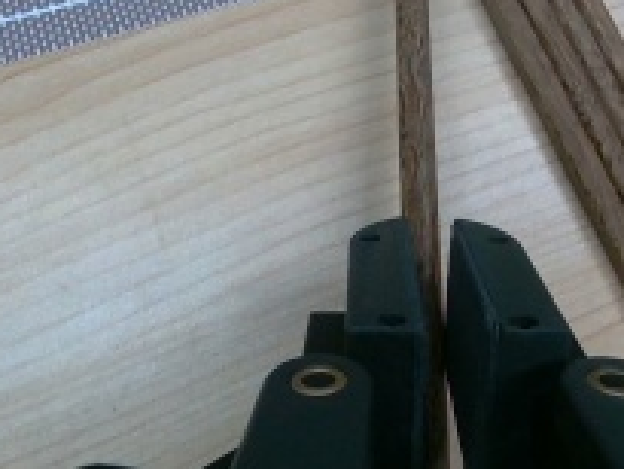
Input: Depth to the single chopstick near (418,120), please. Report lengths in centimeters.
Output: Estimated at 11.6 cm.
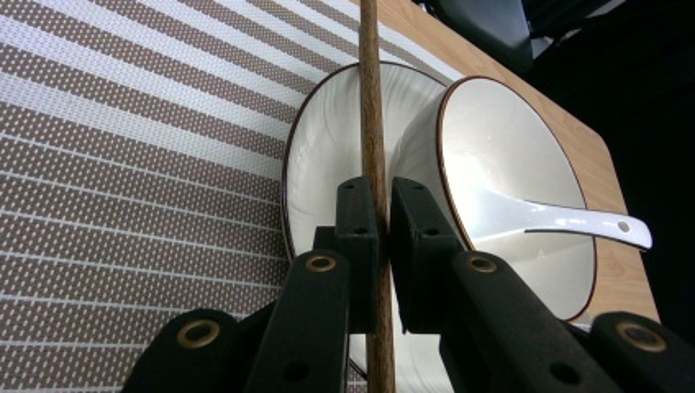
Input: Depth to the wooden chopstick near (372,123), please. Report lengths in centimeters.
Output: Estimated at 11.4 cm.
